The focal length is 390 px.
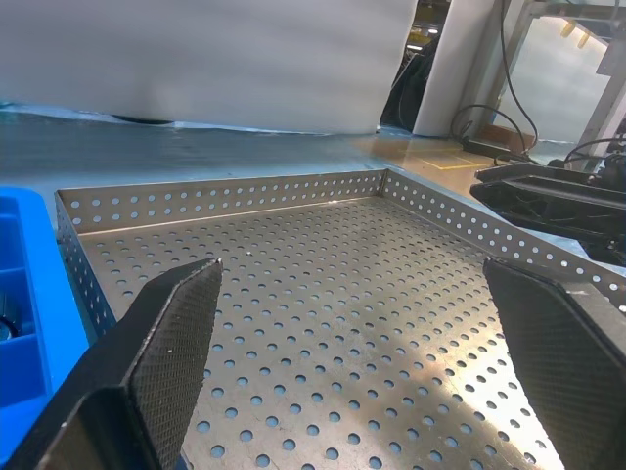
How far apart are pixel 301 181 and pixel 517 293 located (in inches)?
14.79

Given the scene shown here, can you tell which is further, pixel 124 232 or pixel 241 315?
pixel 124 232

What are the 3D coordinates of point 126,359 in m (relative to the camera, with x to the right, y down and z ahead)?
(-0.030, 0.019, 0.060)

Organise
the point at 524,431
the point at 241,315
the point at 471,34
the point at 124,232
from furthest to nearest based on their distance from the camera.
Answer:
the point at 471,34 > the point at 124,232 > the point at 241,315 > the point at 524,431

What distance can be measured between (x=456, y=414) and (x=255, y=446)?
11.5cm

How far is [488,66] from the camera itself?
1.075m

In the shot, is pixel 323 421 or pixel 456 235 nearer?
pixel 323 421

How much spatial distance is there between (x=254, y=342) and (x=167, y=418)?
173 mm

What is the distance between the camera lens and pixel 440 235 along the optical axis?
0.460 meters

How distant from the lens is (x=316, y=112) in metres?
0.834

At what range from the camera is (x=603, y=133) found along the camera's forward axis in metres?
0.891

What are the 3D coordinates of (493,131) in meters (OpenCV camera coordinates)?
(0.525, -0.308, 1.129)

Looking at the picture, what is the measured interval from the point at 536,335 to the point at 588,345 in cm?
1.5

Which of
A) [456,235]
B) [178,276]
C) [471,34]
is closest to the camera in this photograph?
[178,276]

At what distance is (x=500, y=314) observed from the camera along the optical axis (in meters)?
0.098

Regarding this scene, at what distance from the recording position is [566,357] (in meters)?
0.072

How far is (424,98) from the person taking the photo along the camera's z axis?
103.9cm

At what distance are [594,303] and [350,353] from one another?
0.619 feet

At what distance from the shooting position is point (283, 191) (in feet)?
1.436

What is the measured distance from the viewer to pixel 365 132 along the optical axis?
0.959 meters

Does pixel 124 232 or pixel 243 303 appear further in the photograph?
pixel 124 232

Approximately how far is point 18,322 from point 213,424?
104mm

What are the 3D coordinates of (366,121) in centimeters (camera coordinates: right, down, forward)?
(12.5, -27.9, 94.1)
